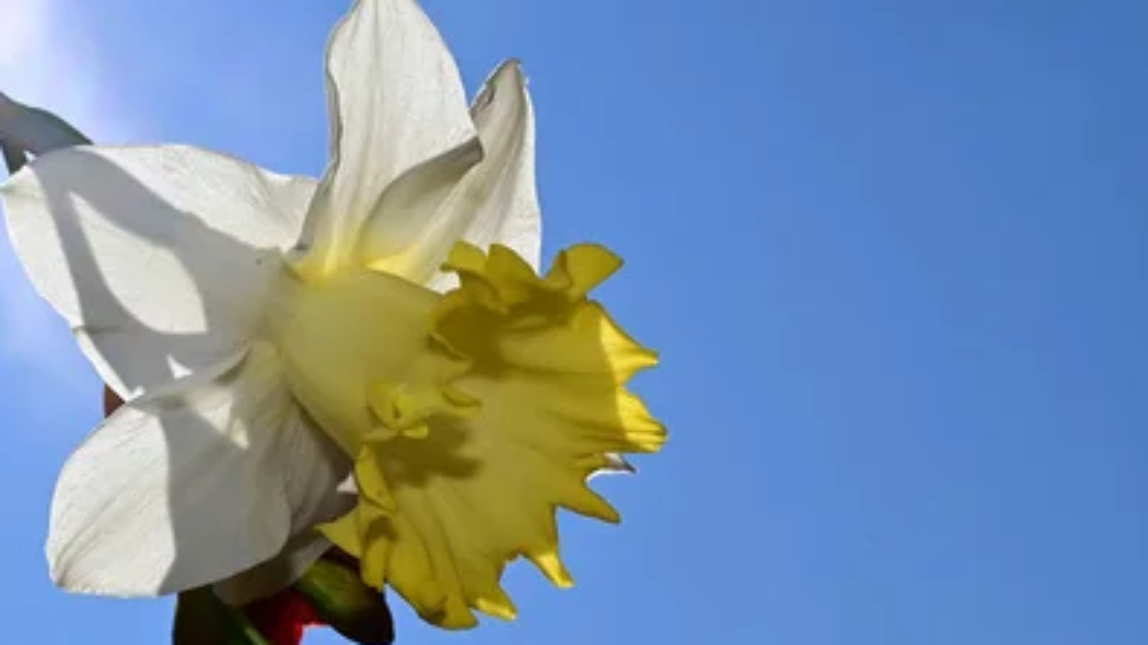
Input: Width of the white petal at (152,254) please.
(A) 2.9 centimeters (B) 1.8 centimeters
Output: (A) 2.9 centimeters
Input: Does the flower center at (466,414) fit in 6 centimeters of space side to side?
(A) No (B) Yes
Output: (B) Yes
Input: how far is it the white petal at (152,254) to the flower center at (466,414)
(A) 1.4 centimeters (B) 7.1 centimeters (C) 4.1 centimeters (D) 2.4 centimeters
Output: (C) 4.1 centimeters
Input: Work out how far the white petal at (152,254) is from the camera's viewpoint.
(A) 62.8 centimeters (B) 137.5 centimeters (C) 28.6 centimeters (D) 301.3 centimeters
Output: (C) 28.6 centimeters
